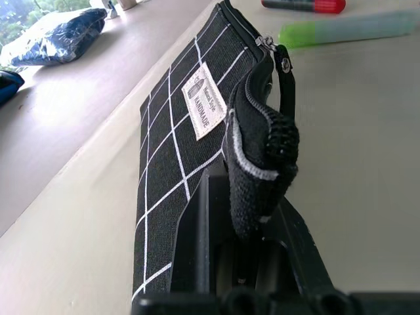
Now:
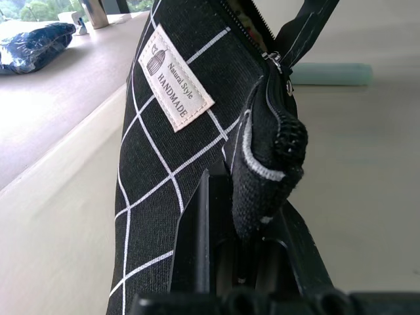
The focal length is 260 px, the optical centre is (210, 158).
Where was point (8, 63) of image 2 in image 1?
[53, 54]
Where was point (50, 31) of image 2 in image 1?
[84, 18]
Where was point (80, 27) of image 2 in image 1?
[110, 10]
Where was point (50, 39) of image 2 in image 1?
[86, 26]
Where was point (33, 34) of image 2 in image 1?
[70, 24]
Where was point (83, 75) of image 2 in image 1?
[118, 57]
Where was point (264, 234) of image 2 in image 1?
on the gripper
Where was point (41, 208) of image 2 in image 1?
[96, 179]
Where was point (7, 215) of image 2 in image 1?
[71, 187]
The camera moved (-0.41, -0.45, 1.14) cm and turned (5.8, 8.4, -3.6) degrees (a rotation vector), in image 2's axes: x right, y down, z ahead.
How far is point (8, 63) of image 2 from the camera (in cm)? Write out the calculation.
Same point in image 1: (53, 54)
Lens distortion: too large to triangulate
Depth by eye ~ 40.0 cm
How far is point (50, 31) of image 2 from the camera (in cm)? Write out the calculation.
Same point in image 1: (84, 18)
Lens distortion: small
Corrected for the turn = (84, 18) rotated by (-5.8, -8.4, 3.6) degrees = (50, 32)
Shift in y = 32 - 31 = 1 px, too small to triangulate
Depth by eye ~ 45.8 cm
